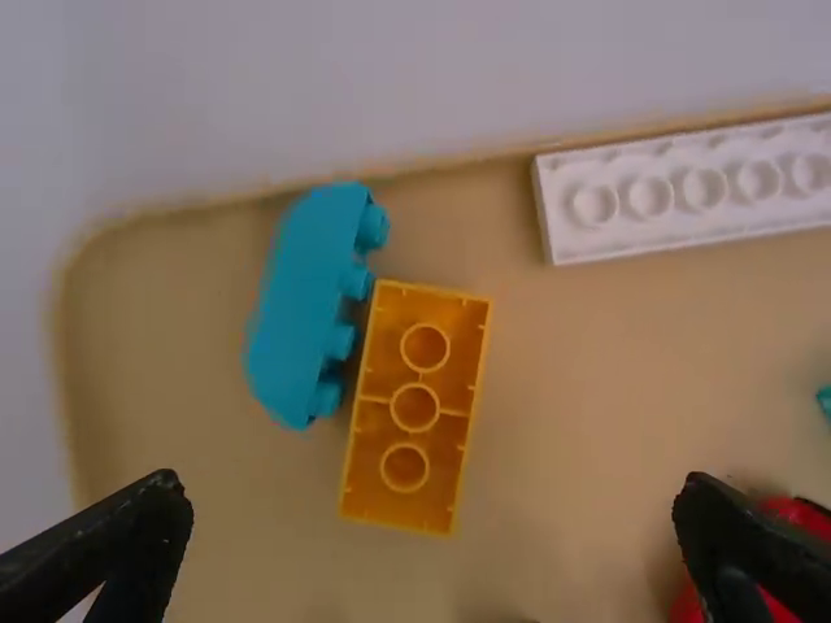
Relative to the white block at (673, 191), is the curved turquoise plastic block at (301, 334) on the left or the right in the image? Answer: Left.
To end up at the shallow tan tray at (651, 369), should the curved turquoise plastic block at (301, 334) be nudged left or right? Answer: Right.
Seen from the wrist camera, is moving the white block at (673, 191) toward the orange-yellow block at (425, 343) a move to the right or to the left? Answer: Left.
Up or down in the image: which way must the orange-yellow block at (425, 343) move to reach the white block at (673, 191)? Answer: Up.
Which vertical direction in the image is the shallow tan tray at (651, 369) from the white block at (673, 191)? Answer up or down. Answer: Down.
